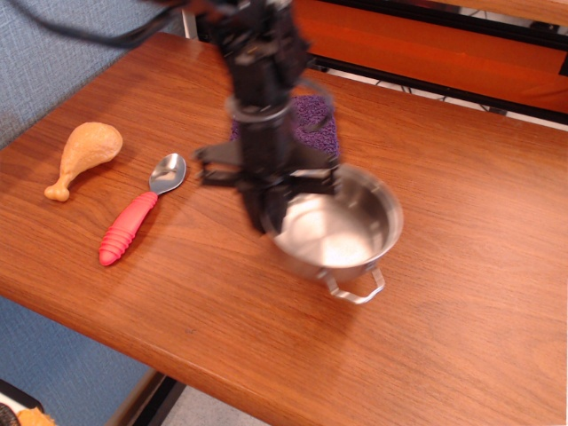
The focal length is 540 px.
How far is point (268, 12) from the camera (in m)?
0.278
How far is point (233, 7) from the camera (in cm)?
24.9
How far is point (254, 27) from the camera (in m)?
0.282
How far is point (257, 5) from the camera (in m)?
0.266
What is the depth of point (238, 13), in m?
0.253
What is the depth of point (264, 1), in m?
0.271
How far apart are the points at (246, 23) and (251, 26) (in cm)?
0.6
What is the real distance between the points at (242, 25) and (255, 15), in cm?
1.5
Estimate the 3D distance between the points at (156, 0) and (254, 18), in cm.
6.3
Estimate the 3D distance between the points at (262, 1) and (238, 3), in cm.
2.1
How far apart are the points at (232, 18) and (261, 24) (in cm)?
1.9
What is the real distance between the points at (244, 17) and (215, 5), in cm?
1.8
